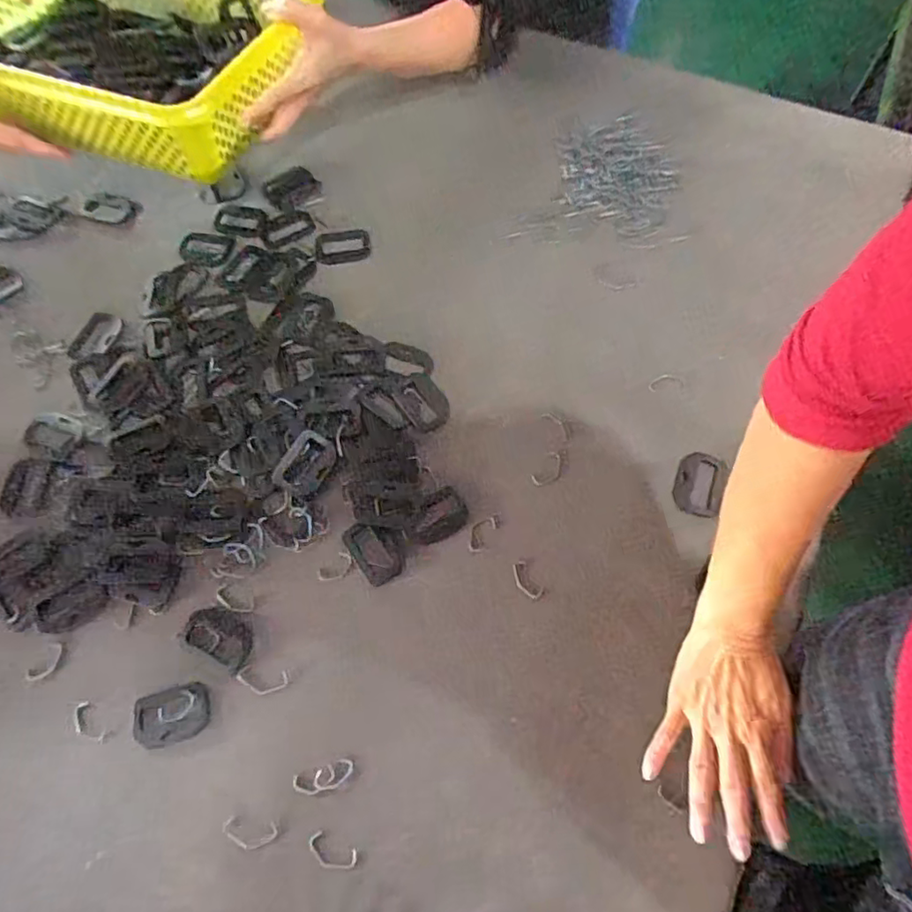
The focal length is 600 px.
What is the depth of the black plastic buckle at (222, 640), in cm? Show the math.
Edge pixels: (190, 614), (251, 654)
Real size ≈ 6.2 cm
Size in the image = √((251 - 190)² + (654 - 614)²) = 73 px
Distance = focal length · real size / size in the image = 600 · 6.2 / 73 = 51.0 cm
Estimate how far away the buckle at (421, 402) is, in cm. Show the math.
Edge pixels: (404, 377), (441, 427)
Real size ≈ 6.1 cm
Size in the image = √((441 - 404)² + (427 - 377)²) = 62 px
Distance = focal length · real size / size in the image = 600 · 6.1 / 62 = 59.0 cm
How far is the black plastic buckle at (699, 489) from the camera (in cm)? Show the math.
Edge pixels: (706, 453), (690, 515)
Real size ≈ 6.0 cm
Size in the image = √((706 - 690)² + (515 - 453)²) = 64 px
Distance = focal length · real size / size in the image = 600 · 6.0 / 64 = 56.2 cm
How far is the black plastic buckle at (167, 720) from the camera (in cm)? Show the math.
Edge pixels: (132, 728), (211, 704)
Real size ≈ 6.7 cm
Size in the image = √((211 - 132)² + (728 - 704)²) = 83 px
Distance = focal length · real size / size in the image = 600 · 6.7 / 83 = 48.4 cm
